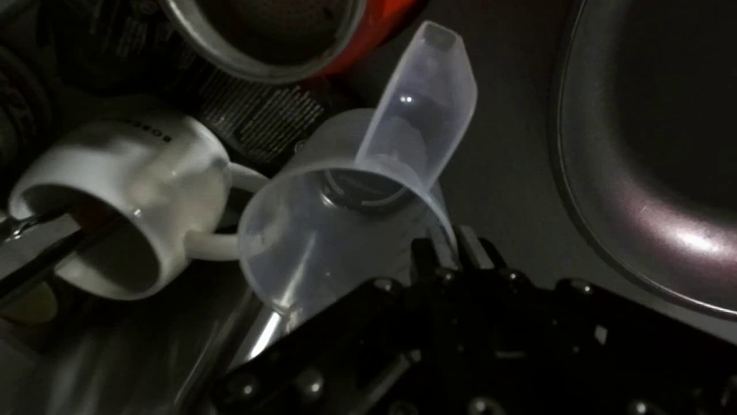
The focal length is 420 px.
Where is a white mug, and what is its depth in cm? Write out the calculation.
Location: (144, 162)
Edge pixels: (83, 125), (189, 261)
Size in pixels = √((189 − 83)² + (261 − 125)²) = 172 px
Physical size ≈ 9.5 cm
Depth = focal length × physical size / size in pixels = 420 × 9.5 / 172 = 23.2 cm
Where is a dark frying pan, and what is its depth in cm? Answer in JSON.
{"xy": [643, 124], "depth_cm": 23.8}
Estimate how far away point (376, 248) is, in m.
0.22
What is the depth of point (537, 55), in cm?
23.1
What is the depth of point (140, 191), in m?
0.22
